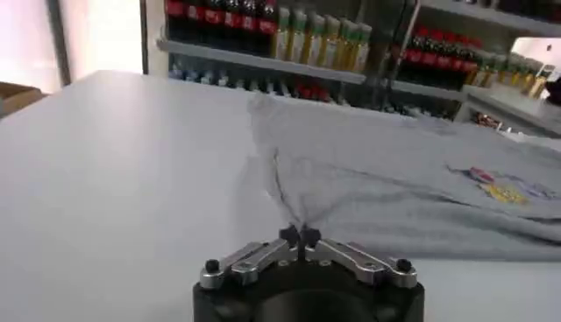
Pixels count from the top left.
Q: As seen in the photo, which lies farther from the camera: point (202, 256) or point (447, 57)?
A: Point (447, 57)
Q: As seen in the photo, which lies farther from the camera: point (284, 52) or point (187, 108)?
A: Point (284, 52)
Q: As seen in the photo, which lies farther from the camera: point (77, 117) or point (59, 186)?
A: Point (77, 117)
Q: how far between point (187, 108) and point (202, 256)
[m]
A: Roughly 0.234 metres
Q: Judge whether point (10, 121) lies more than 0.48 metres away from the camera.
A: No
Q: Estimate the real-world distance between point (59, 186) and point (77, 117). [m]
A: Roughly 0.117 metres
Q: Estimate how far point (10, 121) lies from point (447, 57) in the physical scene. [m]
A: Roughly 1.398 metres
